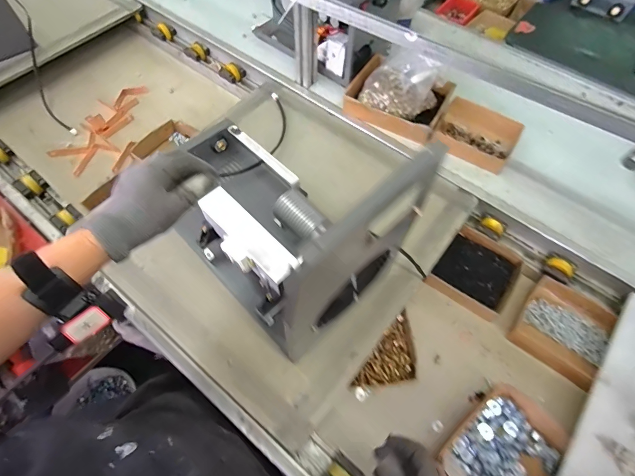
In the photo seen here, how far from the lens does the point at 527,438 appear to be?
2.051ft

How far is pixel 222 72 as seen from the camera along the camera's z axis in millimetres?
1032

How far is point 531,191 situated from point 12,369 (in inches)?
51.83

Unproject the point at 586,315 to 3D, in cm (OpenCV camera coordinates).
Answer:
(54.5, 15.7, 72.8)

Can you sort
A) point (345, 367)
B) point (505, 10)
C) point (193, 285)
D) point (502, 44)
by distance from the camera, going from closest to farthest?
point (345, 367), point (193, 285), point (502, 44), point (505, 10)

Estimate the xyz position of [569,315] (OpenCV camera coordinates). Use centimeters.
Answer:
(51.2, 15.7, 72.9)

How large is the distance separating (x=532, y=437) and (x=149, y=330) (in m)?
0.693

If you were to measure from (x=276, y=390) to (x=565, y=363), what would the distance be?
1.713 feet

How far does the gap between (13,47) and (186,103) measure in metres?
0.472

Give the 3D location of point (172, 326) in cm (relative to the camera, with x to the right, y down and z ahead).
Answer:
(-26.4, 16.1, 65.2)

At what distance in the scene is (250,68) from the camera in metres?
1.024

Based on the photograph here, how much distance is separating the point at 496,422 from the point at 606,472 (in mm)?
157

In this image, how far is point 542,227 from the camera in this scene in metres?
0.757

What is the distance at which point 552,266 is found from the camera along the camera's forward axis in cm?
73.9

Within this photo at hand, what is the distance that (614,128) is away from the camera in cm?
52.3

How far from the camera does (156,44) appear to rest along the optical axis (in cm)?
113.1

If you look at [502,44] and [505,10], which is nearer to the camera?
[502,44]

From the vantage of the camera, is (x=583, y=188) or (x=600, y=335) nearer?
(x=600, y=335)

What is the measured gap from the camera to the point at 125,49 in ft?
3.725

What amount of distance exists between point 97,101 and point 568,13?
4.728 ft

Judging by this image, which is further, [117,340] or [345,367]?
[117,340]

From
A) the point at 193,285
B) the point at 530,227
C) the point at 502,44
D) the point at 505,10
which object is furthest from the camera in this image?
the point at 505,10

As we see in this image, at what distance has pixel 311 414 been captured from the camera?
566 millimetres
